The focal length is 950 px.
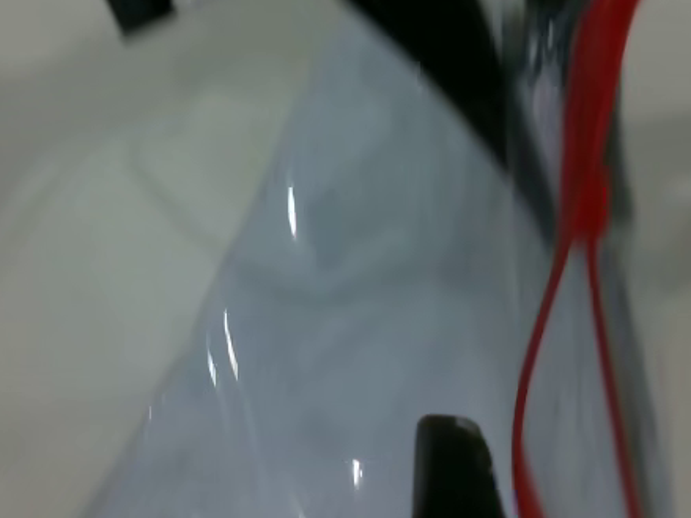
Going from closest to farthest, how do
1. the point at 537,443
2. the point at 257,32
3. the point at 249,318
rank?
the point at 537,443
the point at 249,318
the point at 257,32

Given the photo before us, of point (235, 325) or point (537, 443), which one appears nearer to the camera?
point (537, 443)

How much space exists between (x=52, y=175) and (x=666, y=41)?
25.6cm

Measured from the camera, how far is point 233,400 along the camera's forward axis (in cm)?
35.2

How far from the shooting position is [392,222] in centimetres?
36.6

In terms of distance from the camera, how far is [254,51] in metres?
0.41

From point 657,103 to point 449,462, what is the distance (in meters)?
0.28

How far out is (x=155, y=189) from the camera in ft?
1.30

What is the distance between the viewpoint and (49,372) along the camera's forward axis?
14.73 inches

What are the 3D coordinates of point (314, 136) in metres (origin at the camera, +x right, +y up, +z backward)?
(-0.013, 0.050, -0.388)

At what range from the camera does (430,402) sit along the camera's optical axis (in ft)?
1.10

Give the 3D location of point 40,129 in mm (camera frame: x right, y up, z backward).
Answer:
(-137, 58, -421)

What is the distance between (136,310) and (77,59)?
0.13 m

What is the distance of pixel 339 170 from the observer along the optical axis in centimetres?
37.9

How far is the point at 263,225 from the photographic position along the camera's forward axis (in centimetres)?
37.8

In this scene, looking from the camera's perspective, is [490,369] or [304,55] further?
[304,55]

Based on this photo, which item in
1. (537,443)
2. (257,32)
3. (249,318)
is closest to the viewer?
(537,443)

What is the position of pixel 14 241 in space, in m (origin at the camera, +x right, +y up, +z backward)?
(-0.141, 0.007, -0.401)

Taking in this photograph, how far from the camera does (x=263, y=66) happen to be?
1.336 feet

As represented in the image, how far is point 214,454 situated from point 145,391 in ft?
0.12

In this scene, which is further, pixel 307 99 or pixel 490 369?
pixel 307 99

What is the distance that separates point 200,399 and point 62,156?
0.436ft

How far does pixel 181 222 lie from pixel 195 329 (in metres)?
0.05
